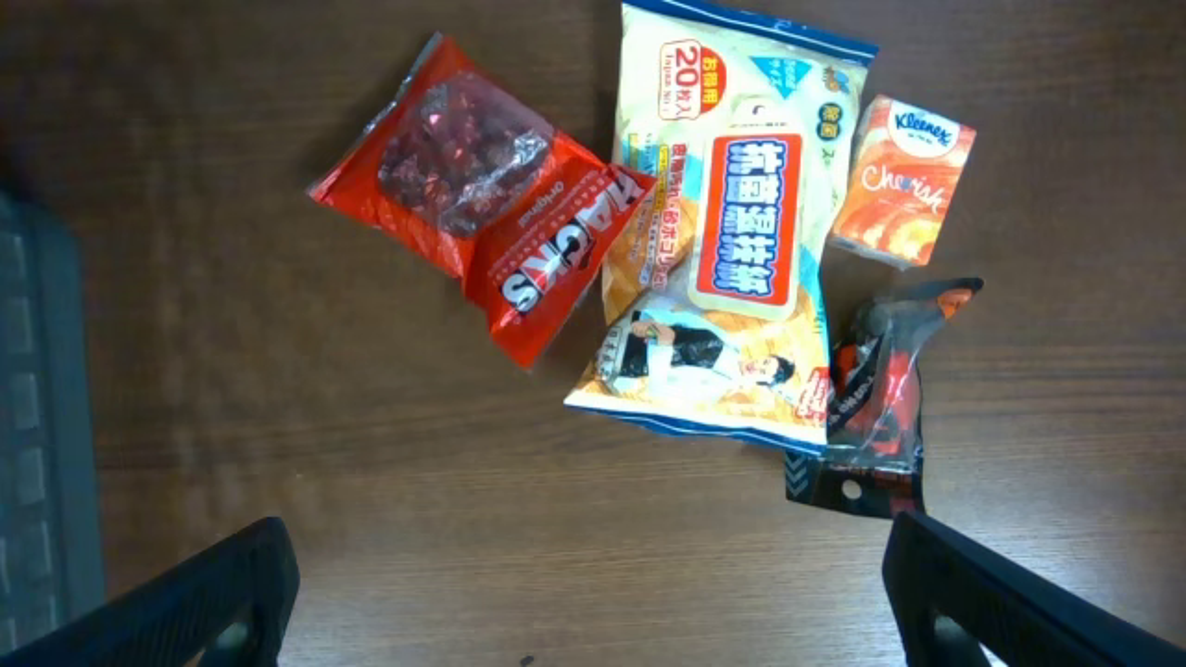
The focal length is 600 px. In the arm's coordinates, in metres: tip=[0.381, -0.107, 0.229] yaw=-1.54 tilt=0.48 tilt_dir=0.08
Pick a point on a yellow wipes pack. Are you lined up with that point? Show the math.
Yellow wipes pack: at (738, 89)
Going straight down, the gripper lands at: (601, 414)
Offset right in the picture ≈ 0.067 m
Offset up in the picture ≈ 0.160 m
Picture right, in the arm's axes = (cos(yaw), sin(yaw)) = (cos(-1.54), sin(-1.54)) = (0.031, -1.000)
Picture up, in the arm's axes = (-sin(yaw), cos(yaw)) = (1.000, 0.031)
Move = offset right × picture right + offset up × picture up = 0.067 × (0.031, -1.000) + 0.160 × (1.000, 0.031) = (0.162, -0.062) m
New position = tip + move = (0.381, -0.107) + (0.162, -0.062) = (0.543, -0.169) m
Distance to move = √(0.162² + (-0.062)²) = 0.173 m
Lined up (within 0.02 m)? 0.173 ≥ 0.02, so no
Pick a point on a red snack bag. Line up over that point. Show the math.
Red snack bag: at (464, 175)
Going straight down, the gripper lands at: (601, 414)
Offset right in the picture ≈ -0.069 m
Offset up in the picture ≈ 0.118 m
Picture right, in the arm's axes = (cos(yaw), sin(yaw)) = (cos(-1.54), sin(-1.54)) = (0.031, -1.000)
Picture up, in the arm's axes = (-sin(yaw), cos(yaw)) = (1.000, 0.031)
Move = offset right × picture right + offset up × picture up = -0.069 × (0.031, -1.000) + 0.118 × (1.000, 0.031) = (0.116, 0.073) m
New position = tip + move = (0.381, -0.107) + (0.116, 0.073) = (0.497, -0.034) m
Distance to move = √(0.116² + 0.073²) = 0.137 m
Lined up before the move (within 0.02 m)? 0.137 ≥ 0.02, so no
